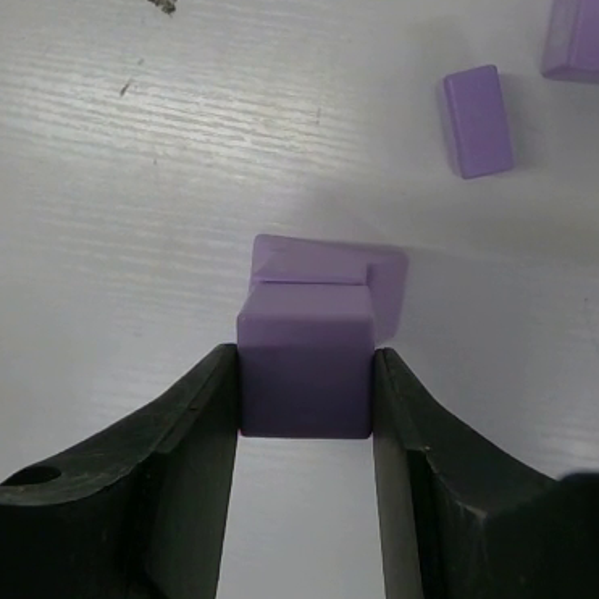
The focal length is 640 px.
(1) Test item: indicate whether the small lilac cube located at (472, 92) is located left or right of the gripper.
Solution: I'd say right.
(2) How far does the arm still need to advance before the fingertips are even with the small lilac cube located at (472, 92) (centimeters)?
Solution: The small lilac cube located at (472, 92) is 7.2 centimeters ahead.
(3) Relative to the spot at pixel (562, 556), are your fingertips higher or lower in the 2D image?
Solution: The fingertips are higher in the 2D image.
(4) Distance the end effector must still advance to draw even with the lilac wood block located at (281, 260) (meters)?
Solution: 0.056 meters forward.
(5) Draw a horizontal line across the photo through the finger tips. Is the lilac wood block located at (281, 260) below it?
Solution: No.
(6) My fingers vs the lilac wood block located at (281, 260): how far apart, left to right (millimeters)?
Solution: Best guess: 10 millimeters to the left.
